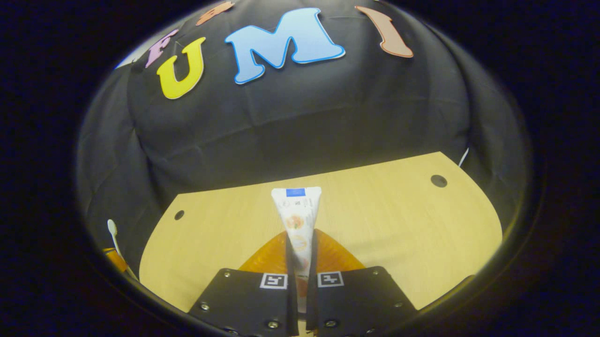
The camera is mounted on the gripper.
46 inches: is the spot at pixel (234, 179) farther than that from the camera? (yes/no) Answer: no
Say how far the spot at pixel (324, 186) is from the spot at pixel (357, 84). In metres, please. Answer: Around 0.353 metres, point to point.
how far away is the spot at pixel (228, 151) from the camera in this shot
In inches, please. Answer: It's about 20.6 inches away.
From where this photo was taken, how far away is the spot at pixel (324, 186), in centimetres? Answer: 40.8 centimetres from the camera.
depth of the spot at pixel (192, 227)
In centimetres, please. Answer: It's 34.3 centimetres away.
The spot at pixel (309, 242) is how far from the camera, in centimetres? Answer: The camera is 11.8 centimetres from the spot at pixel (309, 242).
